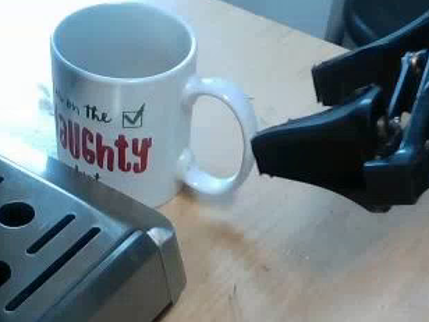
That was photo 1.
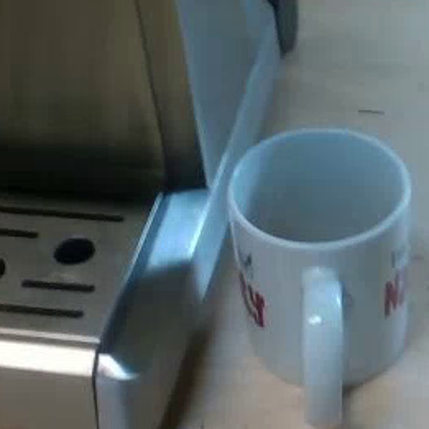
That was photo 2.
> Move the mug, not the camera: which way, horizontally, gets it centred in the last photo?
left
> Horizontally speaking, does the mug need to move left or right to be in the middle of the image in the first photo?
right
